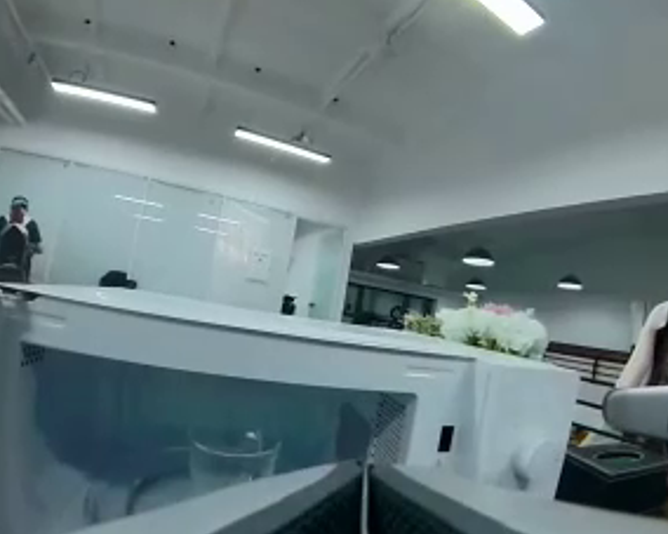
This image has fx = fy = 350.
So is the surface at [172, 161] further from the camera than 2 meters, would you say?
yes
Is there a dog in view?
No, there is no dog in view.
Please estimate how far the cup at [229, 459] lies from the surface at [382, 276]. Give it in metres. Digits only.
5.58
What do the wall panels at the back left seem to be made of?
Glossy glass
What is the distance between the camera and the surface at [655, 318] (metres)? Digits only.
0.69
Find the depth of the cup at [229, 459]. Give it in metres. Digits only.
0.25
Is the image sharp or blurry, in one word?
Blurry
